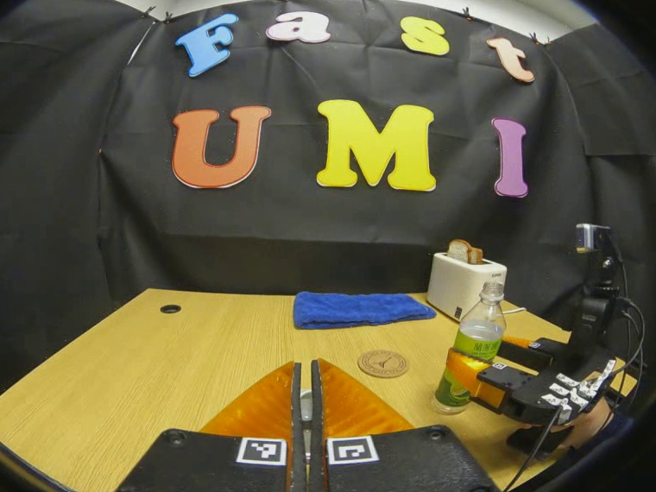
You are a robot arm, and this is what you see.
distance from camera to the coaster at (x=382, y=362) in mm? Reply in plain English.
Estimated at 427 mm.
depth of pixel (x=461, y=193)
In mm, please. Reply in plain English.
Roughly 722 mm.
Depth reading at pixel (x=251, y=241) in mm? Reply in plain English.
Depth: 715 mm.
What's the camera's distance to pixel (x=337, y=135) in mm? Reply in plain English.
Close to 713 mm.
